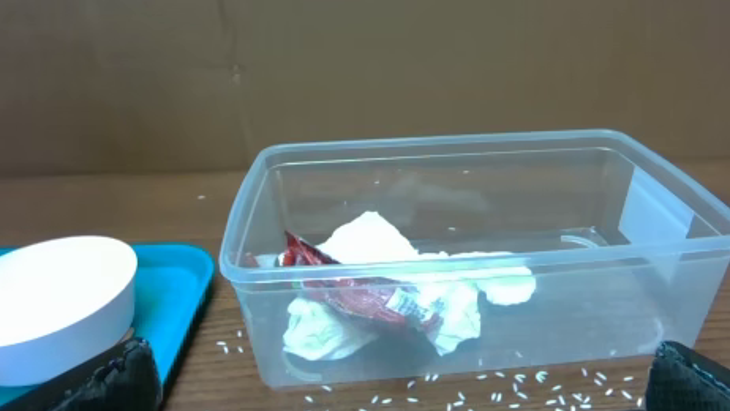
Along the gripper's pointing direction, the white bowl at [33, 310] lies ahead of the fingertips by 22 cm.
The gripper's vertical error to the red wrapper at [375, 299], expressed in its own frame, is 11 cm down.
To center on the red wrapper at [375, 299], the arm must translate left.
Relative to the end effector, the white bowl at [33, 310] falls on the left.
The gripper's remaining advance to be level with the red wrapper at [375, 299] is 17 cm.
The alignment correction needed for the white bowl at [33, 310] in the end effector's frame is 26 cm left and 16 cm down.
